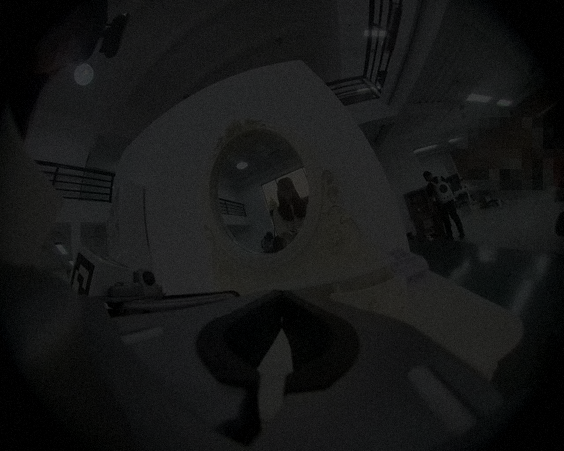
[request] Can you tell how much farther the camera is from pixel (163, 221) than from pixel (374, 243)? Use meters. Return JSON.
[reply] {"answer_m": 0.374}
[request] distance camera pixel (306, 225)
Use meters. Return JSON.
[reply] {"answer_m": 0.464}
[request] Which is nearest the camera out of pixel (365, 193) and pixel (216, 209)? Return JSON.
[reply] {"answer": "pixel (365, 193)"}
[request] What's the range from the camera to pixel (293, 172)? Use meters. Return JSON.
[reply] {"answer_m": 0.518}
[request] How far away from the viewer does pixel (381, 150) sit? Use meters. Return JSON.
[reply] {"answer_m": 2.641}
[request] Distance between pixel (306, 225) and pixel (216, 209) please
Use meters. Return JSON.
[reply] {"answer_m": 0.450}
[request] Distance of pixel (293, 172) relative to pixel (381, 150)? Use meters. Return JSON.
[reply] {"answer_m": 3.663}
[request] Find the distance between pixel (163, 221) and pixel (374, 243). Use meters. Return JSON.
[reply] {"answer_m": 1.266}
